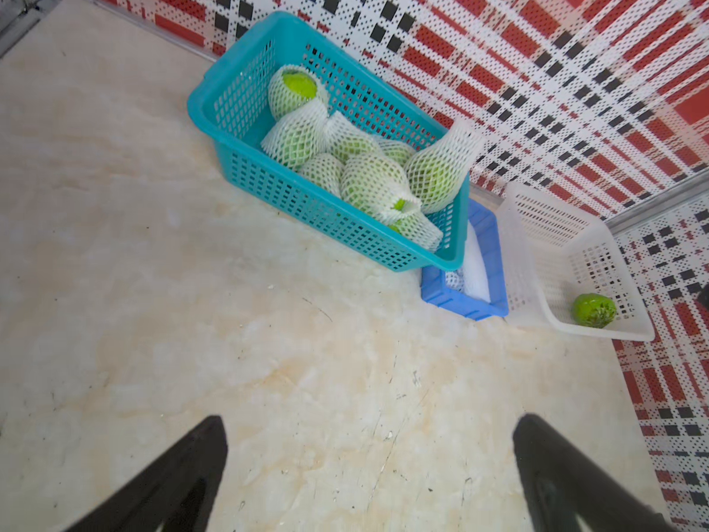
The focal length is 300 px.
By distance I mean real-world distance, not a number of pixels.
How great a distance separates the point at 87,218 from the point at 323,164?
9.87 inches

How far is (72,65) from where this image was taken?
371 millimetres

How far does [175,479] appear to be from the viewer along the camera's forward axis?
0.247ft

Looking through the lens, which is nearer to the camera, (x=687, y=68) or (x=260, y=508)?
(x=260, y=508)

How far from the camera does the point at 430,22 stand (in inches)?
17.51

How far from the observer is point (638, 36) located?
430mm

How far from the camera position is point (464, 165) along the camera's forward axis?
0.41m

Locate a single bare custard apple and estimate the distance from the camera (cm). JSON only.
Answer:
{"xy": [594, 310], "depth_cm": 58.2}

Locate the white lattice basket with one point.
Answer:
(533,257)

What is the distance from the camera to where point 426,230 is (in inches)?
15.93

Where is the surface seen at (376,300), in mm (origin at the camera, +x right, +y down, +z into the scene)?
(33, 46, 430)

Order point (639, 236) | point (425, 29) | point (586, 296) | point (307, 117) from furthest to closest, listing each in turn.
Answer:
point (639, 236)
point (586, 296)
point (425, 29)
point (307, 117)

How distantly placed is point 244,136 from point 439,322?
1.255 ft

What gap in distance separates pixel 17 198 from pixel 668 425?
3.628 ft

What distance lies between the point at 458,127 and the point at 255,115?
28.3 centimetres

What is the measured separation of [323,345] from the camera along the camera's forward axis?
371mm

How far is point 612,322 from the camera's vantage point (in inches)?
23.84

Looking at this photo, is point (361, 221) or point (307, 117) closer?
point (361, 221)

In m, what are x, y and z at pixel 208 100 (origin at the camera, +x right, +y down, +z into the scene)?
(-0.147, -0.158, 0.311)
